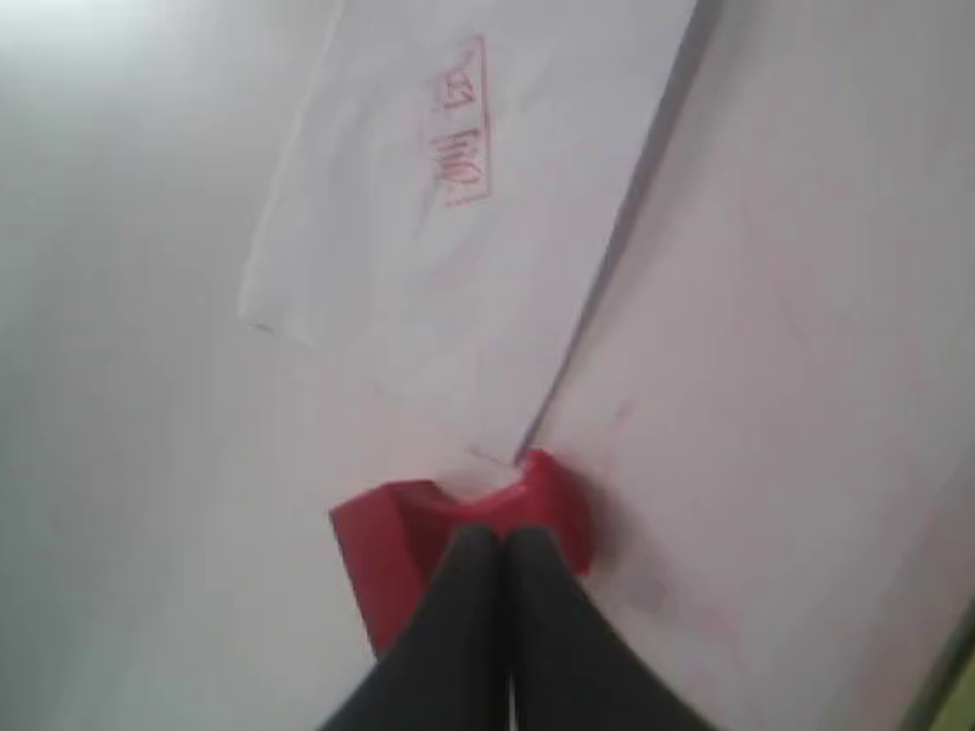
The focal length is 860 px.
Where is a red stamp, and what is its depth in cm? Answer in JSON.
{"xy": [396, 543], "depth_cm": 18.2}
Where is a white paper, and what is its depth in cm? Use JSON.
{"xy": [454, 211], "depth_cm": 21.6}
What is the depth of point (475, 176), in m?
0.214
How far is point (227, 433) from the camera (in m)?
0.247
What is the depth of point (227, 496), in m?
0.246
